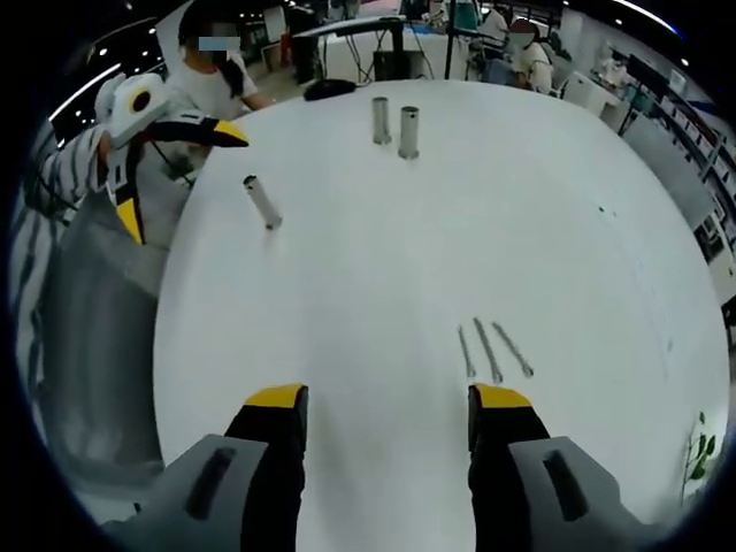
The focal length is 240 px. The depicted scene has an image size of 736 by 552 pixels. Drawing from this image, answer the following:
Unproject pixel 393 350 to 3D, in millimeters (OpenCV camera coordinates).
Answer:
(9, 48, 168)

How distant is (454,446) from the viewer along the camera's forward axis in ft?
0.436

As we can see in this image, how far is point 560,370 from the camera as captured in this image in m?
0.148

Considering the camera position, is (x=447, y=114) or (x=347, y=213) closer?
(x=347, y=213)

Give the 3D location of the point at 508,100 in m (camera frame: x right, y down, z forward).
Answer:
(0.298, -0.422, 0.392)

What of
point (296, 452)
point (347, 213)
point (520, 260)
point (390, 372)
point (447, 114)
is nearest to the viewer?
point (296, 452)

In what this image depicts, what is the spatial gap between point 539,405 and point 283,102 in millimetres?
668

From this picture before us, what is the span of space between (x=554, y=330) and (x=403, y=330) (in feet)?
0.426

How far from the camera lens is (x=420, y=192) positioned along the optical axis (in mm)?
238

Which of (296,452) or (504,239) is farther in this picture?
(504,239)

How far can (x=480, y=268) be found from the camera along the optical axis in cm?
19.4

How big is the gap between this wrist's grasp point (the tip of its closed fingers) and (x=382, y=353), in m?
0.043

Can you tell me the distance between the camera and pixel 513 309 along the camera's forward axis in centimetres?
17.5

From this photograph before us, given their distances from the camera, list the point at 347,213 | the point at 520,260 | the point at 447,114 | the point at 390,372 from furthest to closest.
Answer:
the point at 447,114
the point at 347,213
the point at 520,260
the point at 390,372

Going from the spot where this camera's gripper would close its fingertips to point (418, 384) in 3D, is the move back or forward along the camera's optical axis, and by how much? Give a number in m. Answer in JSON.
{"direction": "forward", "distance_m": 0.030}

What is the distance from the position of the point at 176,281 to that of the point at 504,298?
13.12 inches

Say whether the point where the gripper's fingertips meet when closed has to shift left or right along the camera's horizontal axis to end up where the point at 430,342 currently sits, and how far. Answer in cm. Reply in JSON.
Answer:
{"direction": "right", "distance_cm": 3.2}

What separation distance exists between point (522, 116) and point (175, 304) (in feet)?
2.103

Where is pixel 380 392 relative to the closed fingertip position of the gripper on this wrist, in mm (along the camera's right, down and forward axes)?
(-4, 14, 29)

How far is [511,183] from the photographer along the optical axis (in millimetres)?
245

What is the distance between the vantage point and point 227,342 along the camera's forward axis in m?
0.174

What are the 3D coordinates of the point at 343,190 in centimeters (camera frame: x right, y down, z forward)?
(-4.0, -9.7, 24.6)

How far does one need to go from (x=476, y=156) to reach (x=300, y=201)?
224 millimetres

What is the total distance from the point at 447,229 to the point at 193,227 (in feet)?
1.002

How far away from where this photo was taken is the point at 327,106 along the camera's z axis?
0.371 m

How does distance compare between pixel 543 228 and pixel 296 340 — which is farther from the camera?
pixel 543 228

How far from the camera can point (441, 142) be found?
0.938 feet
